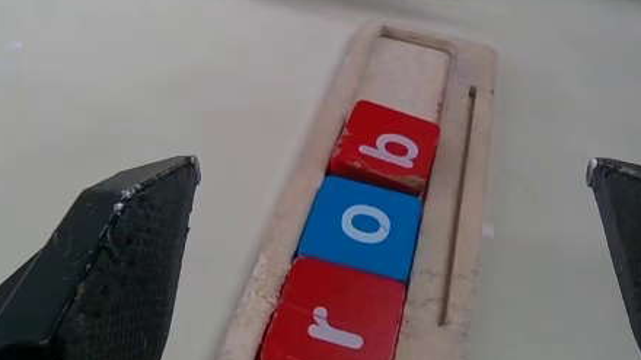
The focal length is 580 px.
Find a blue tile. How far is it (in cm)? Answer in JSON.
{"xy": [363, 225], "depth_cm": 16.8}
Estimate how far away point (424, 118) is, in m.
0.215
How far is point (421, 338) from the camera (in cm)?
14.9
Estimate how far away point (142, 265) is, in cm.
7.7
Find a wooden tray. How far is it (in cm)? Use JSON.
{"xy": [431, 76], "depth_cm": 23.5}
